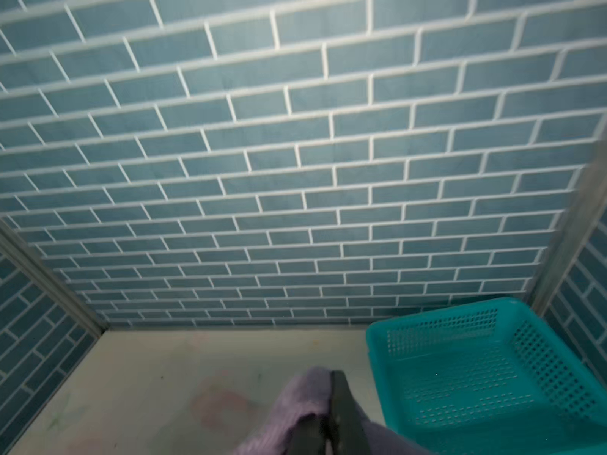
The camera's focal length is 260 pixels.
From where the picture was taken, the spot at pixel <500, 283> is about 54.1 cm away.
In this image, the depth of the spot at pixel <334, 302> is roughly 64.7 cm.
In camera coordinates, the spot at pixel <438, 365> has a depth of 55.1 cm.
Along the camera's viewing axis, the spot at pixel <31, 129> is 48.9 cm out.
The image puts the spot at pixel <409, 77> at a depth of 34.2 cm.
The straight-line distance between the spot at pixel <334, 302> and the spot at pixel <500, 283> is 38.3 cm.
In this photo, of the spot at pixel <354, 350> and the spot at pixel <286, 182>, the more distant one is the spot at pixel <354, 350>.
